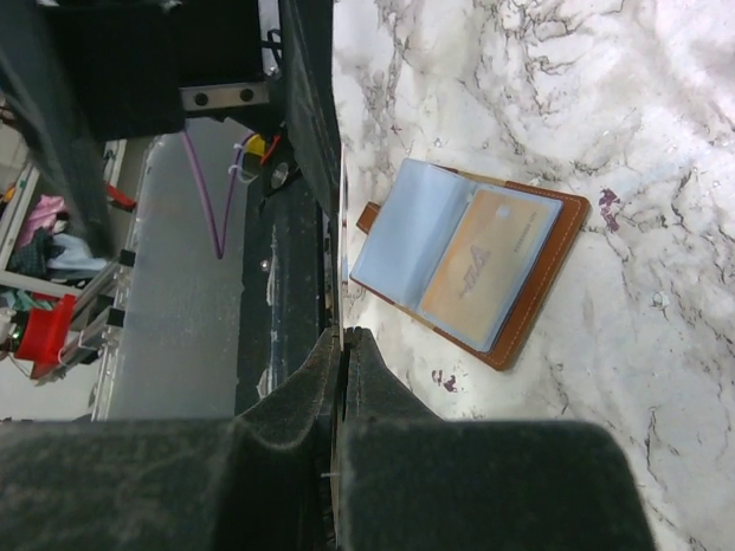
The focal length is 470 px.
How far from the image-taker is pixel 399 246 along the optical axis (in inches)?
12.88

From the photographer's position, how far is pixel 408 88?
15.57 inches

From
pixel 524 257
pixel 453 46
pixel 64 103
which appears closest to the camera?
pixel 64 103

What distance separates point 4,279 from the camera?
1750 mm

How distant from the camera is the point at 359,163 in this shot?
1.368ft

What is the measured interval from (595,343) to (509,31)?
0.232m

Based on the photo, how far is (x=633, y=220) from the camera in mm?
228

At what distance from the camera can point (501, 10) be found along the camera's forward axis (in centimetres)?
34.0

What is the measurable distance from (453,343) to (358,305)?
0.337ft

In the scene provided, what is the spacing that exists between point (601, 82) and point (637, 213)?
0.287 ft

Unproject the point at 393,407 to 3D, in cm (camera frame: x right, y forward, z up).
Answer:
(0.5, 8.4, -2.4)

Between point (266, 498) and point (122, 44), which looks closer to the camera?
point (266, 498)

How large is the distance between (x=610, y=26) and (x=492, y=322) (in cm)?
18.7

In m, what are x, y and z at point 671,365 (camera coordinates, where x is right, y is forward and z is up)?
(0.133, 0.199, -0.040)

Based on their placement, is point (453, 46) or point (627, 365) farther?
point (453, 46)

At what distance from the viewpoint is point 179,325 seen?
1.983 ft

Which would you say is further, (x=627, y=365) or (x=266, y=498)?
(x=627, y=365)

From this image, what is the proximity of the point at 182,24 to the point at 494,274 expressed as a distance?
0.196 meters

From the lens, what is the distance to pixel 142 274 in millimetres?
779

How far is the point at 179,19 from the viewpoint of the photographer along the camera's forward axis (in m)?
0.182

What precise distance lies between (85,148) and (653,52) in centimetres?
27.3

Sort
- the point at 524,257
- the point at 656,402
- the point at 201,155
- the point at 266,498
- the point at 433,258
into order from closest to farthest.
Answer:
the point at 266,498
the point at 656,402
the point at 524,257
the point at 433,258
the point at 201,155

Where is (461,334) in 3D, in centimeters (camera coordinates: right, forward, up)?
(5.5, 27.1, -3.4)
